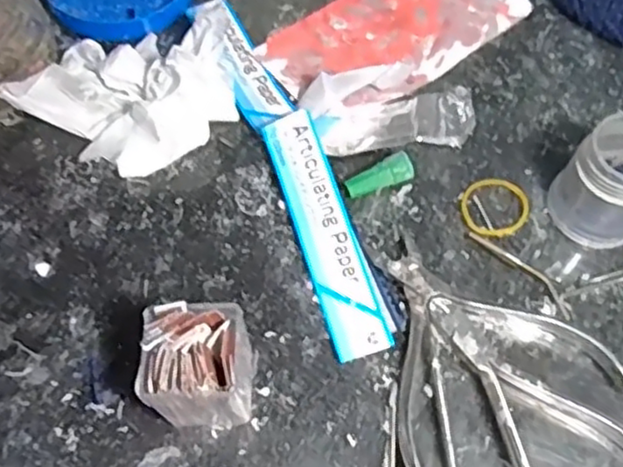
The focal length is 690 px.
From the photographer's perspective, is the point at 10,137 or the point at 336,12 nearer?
the point at 10,137

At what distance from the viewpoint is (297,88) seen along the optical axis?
0.357 metres

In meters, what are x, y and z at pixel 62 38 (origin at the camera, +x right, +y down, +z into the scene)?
(-0.132, -0.103, 0.372)

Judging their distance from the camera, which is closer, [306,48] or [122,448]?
[122,448]

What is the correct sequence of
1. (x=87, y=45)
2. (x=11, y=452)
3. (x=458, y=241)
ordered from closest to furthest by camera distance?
1. (x=11, y=452)
2. (x=458, y=241)
3. (x=87, y=45)

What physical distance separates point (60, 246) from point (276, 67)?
5.54 inches

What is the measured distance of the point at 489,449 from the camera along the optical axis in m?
0.276

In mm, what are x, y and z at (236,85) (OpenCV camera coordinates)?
(-38, -76, 355)

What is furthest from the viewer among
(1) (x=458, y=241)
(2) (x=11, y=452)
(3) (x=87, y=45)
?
(3) (x=87, y=45)

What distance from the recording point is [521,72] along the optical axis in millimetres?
366

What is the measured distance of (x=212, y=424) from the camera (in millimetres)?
278

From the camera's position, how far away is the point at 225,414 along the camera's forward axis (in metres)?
0.279

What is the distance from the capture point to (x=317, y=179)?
12.71 inches

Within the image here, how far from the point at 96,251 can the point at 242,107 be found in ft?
0.329

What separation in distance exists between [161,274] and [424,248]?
120mm

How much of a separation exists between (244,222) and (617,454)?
0.189 meters

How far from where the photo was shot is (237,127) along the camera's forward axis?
34.7cm

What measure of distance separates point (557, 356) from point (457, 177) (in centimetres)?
9.8

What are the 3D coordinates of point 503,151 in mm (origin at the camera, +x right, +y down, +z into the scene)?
(97, -41, 343)

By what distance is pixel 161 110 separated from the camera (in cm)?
31.6

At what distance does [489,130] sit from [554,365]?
12.4 cm

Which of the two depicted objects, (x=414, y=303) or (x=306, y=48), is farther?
(x=306, y=48)

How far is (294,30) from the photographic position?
1.236 ft
